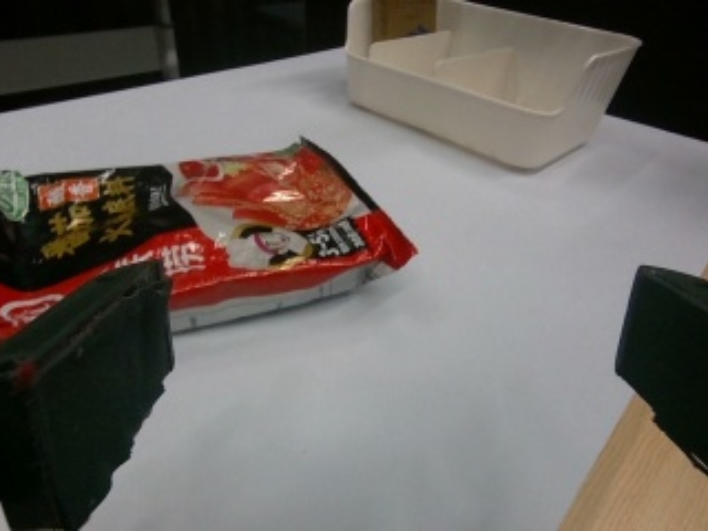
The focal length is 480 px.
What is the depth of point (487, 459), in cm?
18.6
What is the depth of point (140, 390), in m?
0.076
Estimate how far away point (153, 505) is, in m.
0.162
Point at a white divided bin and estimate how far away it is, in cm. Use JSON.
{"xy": [501, 82], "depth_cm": 48.2}
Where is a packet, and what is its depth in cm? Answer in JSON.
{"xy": [266, 231], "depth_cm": 23.5}
